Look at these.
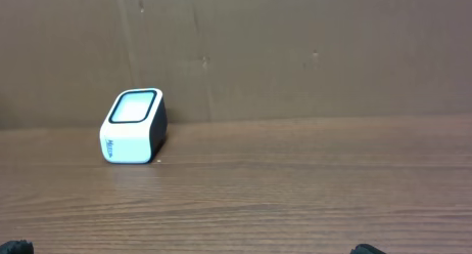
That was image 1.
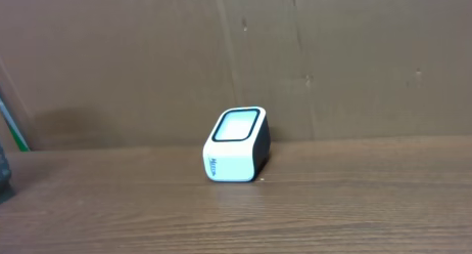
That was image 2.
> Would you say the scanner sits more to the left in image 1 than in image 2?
yes
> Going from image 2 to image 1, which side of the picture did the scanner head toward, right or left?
left
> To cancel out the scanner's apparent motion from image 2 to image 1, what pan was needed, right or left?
left
